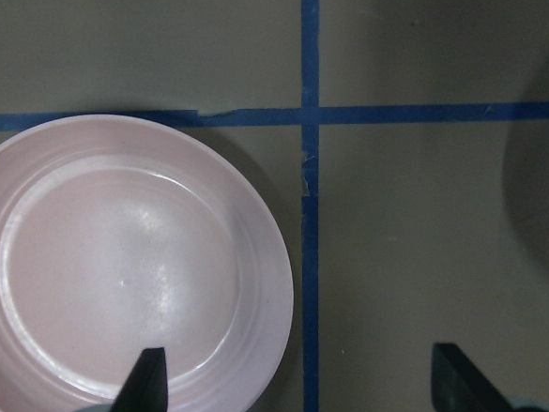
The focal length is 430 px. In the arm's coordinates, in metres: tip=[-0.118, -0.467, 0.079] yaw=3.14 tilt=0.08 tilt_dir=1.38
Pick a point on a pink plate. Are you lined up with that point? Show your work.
Pink plate: at (114, 239)
Going straight down, the gripper lands at: (286, 271)
Offset right in the image ≈ -0.097 m
Offset up in the image ≈ 0.019 m
Image right, in the arm's axes = (cos(yaw), sin(yaw)) = (cos(3.14), sin(3.14)) = (-1.000, 0.002)
Image up, in the arm's axes = (-sin(yaw), cos(yaw)) = (-0.002, -1.000)
Move = offset right * image right + offset up * image up = -0.097 * (-1.000, 0.002) + 0.019 * (-0.002, -1.000) = (0.097, -0.019) m
Target = tip + move = (-0.118, -0.467) + (0.097, -0.019) = (-0.021, -0.486) m
Distance to move = sqrt(0.097^2 + (-0.019)^2) = 0.099 m
Lined up (within 0.02 m)? 0.099 >= 0.02, so no
